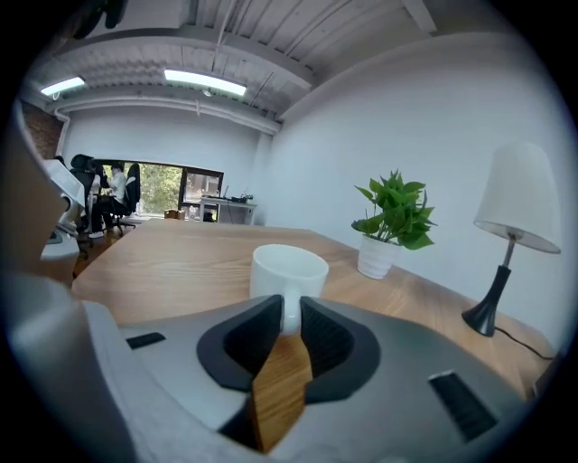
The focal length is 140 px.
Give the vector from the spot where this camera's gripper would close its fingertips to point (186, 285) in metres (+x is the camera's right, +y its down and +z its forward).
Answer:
(-0.142, 0.029, 0.057)

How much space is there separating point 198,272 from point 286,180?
206.5cm

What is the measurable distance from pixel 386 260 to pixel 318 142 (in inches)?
66.54

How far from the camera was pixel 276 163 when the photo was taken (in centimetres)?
241.7

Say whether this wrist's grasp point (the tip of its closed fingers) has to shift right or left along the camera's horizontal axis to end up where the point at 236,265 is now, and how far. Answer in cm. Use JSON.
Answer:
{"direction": "left", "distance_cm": 9.8}

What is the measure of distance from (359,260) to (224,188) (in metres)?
3.218

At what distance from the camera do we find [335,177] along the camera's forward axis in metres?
1.286

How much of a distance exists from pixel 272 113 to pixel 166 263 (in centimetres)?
365.4

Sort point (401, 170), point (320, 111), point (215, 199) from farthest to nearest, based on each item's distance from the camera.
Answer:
point (215, 199)
point (320, 111)
point (401, 170)

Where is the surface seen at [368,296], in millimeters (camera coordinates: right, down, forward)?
(158, 132, 230)

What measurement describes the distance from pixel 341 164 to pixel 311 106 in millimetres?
1318

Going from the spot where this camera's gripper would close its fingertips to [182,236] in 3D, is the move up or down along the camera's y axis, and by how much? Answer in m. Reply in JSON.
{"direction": "up", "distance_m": 0.032}

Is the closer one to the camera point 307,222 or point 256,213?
point 307,222

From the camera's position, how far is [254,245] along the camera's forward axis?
0.388 metres

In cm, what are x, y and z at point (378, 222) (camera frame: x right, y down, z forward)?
(22.3, -1.5, 30.1)

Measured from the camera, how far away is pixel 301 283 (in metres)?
0.112

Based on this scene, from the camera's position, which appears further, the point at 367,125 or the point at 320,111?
the point at 320,111

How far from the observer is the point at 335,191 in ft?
4.203

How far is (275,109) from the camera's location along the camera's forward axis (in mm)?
2497

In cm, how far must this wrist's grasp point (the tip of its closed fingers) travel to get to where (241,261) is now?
19.6

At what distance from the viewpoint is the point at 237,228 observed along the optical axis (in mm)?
539

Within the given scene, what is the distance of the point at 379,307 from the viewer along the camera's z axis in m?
0.199

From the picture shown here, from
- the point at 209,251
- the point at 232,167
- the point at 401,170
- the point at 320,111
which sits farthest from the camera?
the point at 232,167

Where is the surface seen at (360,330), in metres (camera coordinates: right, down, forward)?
(0.037, 0.052, 0.055)

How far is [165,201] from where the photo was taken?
2438mm

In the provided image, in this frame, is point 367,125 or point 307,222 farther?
point 307,222

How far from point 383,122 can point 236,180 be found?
2.944 m
